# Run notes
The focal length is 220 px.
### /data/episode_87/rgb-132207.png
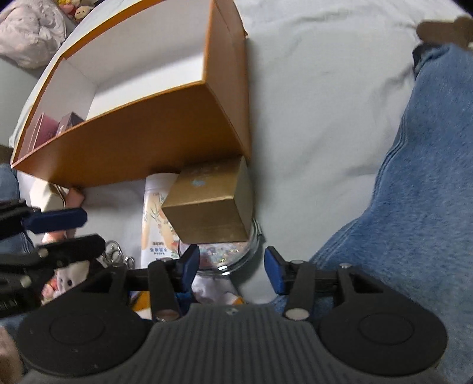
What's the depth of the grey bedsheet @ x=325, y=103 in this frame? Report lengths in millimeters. ~191 mm
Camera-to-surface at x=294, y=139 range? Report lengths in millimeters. ~192 mm
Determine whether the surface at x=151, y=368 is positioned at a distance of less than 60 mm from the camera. Yes
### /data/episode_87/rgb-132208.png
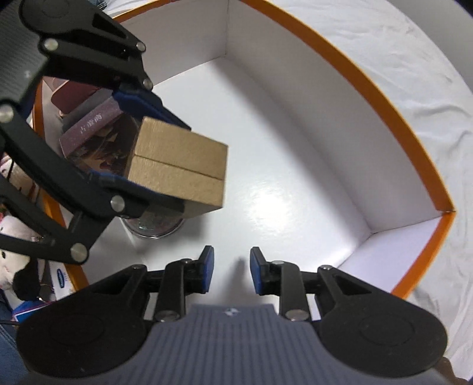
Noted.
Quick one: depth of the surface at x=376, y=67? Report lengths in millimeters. ~281 mm
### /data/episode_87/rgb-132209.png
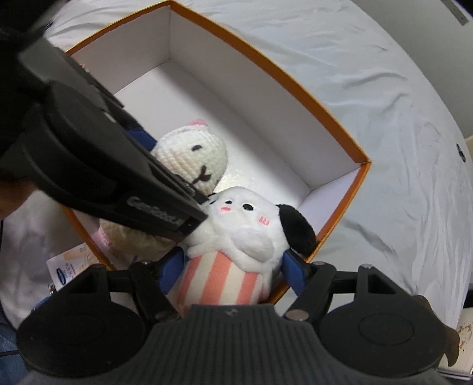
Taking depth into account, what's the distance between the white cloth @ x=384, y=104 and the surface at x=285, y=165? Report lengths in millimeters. ~295 mm
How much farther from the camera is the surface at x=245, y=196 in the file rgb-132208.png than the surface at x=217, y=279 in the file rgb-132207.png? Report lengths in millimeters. 46 mm
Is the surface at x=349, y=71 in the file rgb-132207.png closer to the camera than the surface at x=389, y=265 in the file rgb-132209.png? Yes
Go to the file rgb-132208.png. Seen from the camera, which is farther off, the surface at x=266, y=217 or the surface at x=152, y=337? The surface at x=266, y=217
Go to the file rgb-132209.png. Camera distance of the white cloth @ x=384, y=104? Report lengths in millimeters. ~343 mm
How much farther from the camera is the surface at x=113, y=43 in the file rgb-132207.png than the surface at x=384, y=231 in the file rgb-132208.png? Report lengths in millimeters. 39 mm
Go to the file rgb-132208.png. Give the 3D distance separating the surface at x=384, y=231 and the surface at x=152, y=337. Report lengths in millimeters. ~232 mm
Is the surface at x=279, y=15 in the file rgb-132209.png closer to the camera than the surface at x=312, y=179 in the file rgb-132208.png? No
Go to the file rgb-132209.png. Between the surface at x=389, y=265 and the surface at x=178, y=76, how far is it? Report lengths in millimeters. ~427 mm
